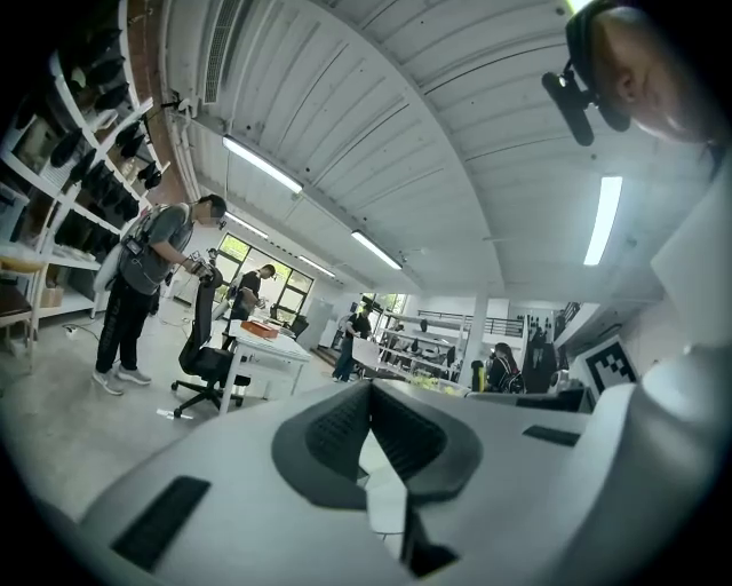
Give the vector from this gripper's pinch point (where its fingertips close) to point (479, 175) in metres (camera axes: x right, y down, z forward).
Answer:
(1.166, -1.256, 1.253)

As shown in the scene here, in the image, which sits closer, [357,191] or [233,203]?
[357,191]

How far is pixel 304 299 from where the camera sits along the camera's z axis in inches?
202.08

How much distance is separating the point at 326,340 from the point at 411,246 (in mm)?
4062

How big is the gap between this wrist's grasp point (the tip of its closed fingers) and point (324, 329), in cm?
557.9

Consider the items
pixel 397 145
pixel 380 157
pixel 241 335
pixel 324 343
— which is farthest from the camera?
pixel 324 343

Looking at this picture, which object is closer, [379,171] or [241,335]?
[241,335]

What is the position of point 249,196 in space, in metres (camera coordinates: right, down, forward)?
(-2.411, -2.032, 2.930)

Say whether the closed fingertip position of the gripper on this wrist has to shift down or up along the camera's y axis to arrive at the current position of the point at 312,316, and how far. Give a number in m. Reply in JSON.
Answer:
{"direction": "down", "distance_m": 0.684}

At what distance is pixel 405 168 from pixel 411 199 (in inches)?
18.01

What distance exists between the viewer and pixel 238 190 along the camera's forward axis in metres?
2.784

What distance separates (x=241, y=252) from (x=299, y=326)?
2.960 m

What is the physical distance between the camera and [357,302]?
5.451 meters

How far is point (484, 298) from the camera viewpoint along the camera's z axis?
3114 mm

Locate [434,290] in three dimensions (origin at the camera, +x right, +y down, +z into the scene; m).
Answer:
(1.714, -0.071, 4.090)

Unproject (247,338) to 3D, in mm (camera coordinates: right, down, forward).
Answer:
(-804, 310, 1026)

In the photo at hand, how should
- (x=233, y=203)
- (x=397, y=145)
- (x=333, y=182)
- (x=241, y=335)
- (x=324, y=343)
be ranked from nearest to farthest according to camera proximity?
(x=241, y=335)
(x=397, y=145)
(x=333, y=182)
(x=233, y=203)
(x=324, y=343)

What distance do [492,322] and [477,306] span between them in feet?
15.342

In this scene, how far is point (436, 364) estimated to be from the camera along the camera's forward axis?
9.262 feet

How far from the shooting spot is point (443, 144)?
108.5 cm

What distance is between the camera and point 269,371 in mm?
1145

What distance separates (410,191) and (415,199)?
5.72 inches

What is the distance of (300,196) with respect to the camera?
2.618 m

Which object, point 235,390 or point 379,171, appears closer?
point 235,390

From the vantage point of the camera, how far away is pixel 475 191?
138.8 centimetres

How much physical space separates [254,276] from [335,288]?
3431mm

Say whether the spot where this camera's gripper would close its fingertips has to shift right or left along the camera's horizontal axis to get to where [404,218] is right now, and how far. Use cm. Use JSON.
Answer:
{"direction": "right", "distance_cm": 58.2}
